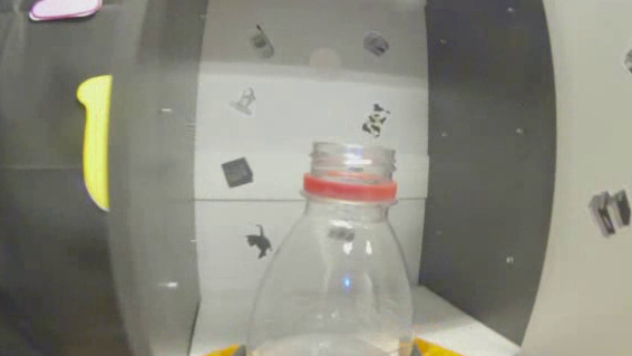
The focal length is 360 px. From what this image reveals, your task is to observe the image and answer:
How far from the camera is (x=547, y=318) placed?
0.283 meters

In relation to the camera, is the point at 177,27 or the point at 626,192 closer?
the point at 626,192

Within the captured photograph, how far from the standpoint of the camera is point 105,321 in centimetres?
60.7

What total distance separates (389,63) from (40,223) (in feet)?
2.508

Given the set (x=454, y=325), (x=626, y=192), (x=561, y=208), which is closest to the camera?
(x=626, y=192)

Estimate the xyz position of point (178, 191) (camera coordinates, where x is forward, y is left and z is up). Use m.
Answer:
(0.383, 0.156, -0.018)

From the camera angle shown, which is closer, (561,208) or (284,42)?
(561,208)

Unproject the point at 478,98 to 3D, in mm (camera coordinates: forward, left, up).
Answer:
(437, -221, 121)

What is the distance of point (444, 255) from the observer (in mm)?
516

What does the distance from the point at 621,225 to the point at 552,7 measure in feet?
0.858

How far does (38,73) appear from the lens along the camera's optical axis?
1.815 feet

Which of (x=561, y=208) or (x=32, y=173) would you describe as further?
(x=32, y=173)

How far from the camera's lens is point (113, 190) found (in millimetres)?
199

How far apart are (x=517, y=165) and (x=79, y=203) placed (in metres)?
0.741

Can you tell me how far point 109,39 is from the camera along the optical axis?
1.964ft

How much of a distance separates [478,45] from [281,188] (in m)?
0.373

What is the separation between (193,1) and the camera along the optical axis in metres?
0.360

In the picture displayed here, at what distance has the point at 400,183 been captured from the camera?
1.879 ft

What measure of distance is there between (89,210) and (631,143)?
0.813 meters

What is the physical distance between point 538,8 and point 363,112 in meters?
0.323

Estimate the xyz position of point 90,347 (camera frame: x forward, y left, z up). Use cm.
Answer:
(59.6, 50.7, -43.5)

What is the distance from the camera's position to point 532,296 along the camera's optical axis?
1.036 feet

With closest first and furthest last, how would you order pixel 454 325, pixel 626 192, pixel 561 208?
pixel 626 192 → pixel 561 208 → pixel 454 325
